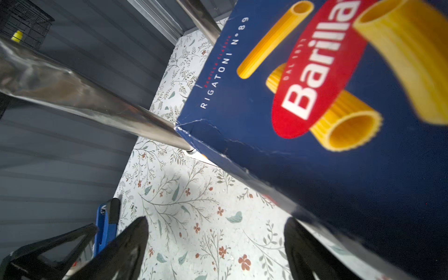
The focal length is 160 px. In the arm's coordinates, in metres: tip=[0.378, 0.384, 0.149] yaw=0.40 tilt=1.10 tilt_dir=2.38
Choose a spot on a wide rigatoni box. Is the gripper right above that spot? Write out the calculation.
Wide rigatoni box: at (315, 97)
Where the gripper would land: (214, 226)
Gap right in the image ~ 0.069 m
Gap up in the image ~ 0.052 m
Image right, in the arm's axes = (cos(yaw), sin(yaw)) = (cos(0.40), sin(0.40)) = (0.921, 0.389)
Image up, in the arm's axes = (-sin(yaw), cos(yaw)) = (-0.389, 0.921)
Move = gap right * image right + gap up * image up = 0.069 * (0.921, 0.389) + 0.052 * (-0.389, 0.921) = (0.043, 0.075) m
Target = tip + move = (0.378, 0.384) + (0.043, 0.075) = (0.421, 0.459) m
Distance to move = sqrt(0.043**2 + 0.075**2) = 0.086 m
Lined up (within 0.02 m)? 0.086 >= 0.02, so no
